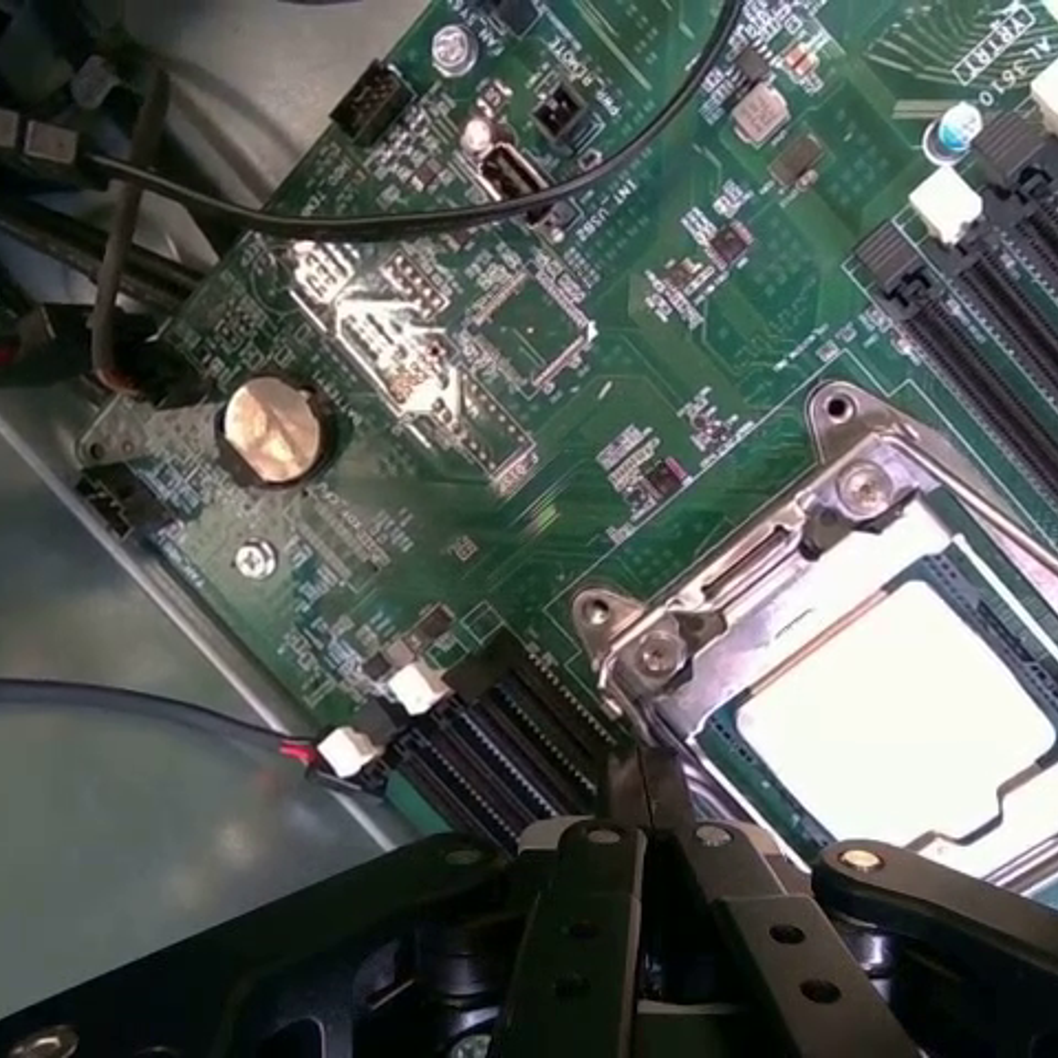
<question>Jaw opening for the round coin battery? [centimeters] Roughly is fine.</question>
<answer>2cm</answer>
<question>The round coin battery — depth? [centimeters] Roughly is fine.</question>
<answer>16cm</answer>
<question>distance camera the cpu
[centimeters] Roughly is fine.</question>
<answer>15cm</answer>
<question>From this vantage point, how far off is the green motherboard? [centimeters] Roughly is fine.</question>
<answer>15cm</answer>
